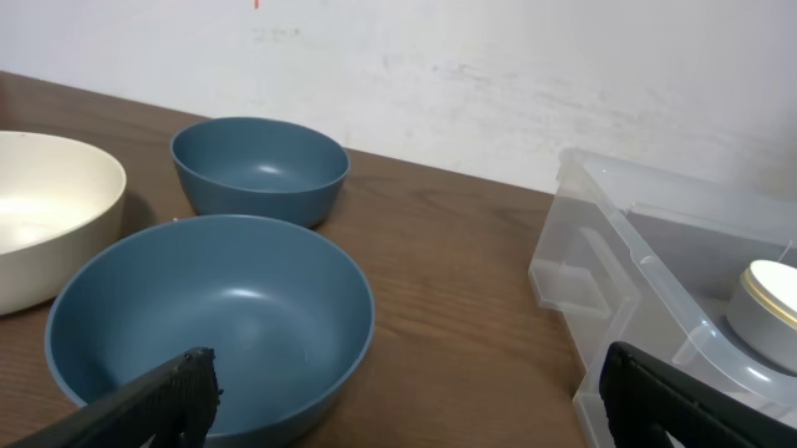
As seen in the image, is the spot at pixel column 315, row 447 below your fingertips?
Yes.
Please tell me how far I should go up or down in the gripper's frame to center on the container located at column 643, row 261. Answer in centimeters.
The gripper's vertical error to the container located at column 643, row 261, expressed in its own frame, is 5.5 centimeters down.
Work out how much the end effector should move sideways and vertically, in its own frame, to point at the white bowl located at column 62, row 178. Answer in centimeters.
In the end effector's frame, pointing the fingers straight at the white bowl located at column 62, row 178 calls for a shift of 29.2 centimeters to the left and 4.3 centimeters down.
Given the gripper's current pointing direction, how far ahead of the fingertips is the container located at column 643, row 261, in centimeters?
13.8 centimeters from the fingertips.
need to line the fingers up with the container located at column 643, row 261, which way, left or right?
Right.
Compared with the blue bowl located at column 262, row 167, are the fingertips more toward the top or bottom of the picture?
The fingertips are closer to the bottom edge than the blue bowl located at column 262, row 167.
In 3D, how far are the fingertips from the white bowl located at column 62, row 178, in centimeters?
About 39.0 centimeters from the white bowl located at column 62, row 178.
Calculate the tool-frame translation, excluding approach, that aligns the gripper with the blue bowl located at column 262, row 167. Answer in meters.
To line the gripper up with the blue bowl located at column 262, row 167 in its own frame, it should move 0.164 meters to the left and 0.076 meters down.
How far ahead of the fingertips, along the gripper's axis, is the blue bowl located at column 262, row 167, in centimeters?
Looks like 38.6 centimeters.
